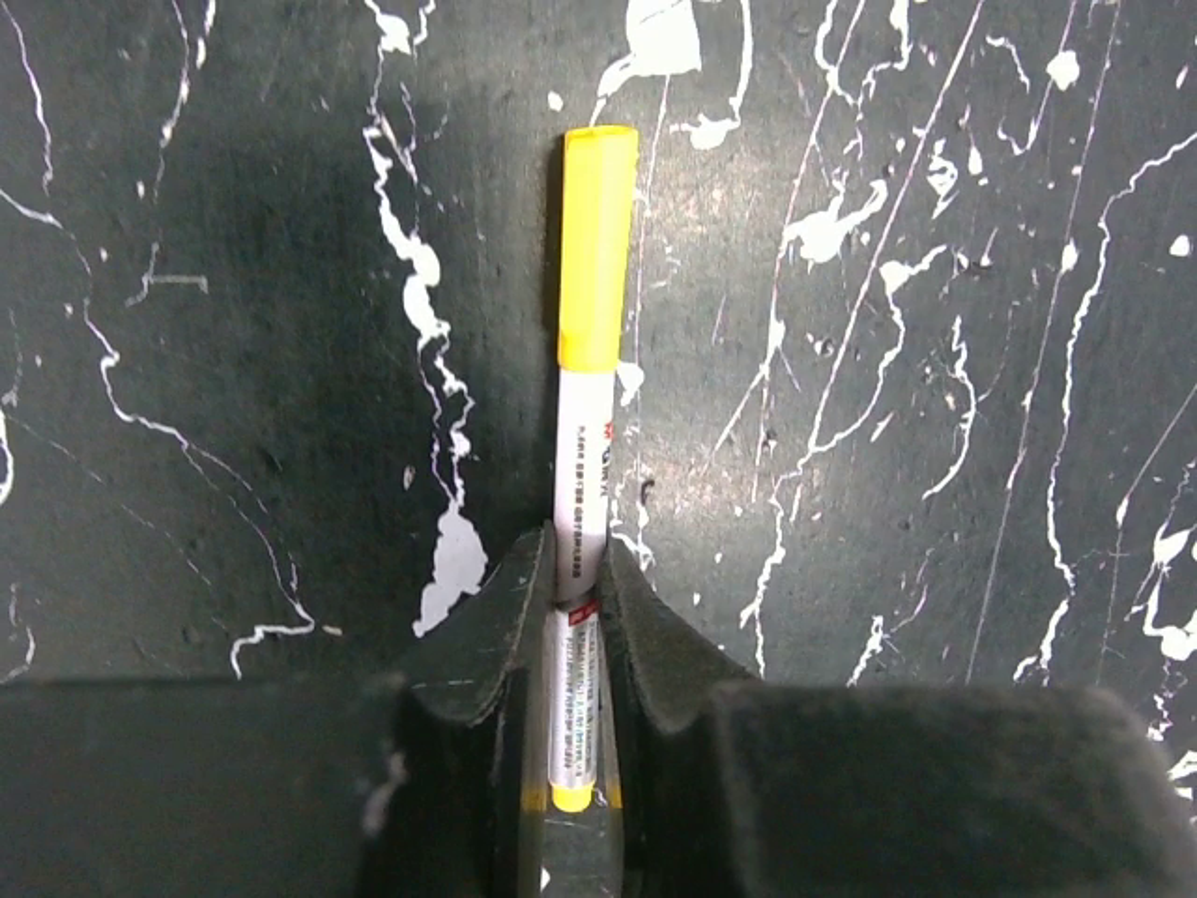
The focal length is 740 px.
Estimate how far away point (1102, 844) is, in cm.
3.0
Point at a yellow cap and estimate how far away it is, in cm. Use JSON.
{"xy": [601, 154], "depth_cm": 11.2}
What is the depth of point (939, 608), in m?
0.174
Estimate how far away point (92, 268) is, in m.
0.123
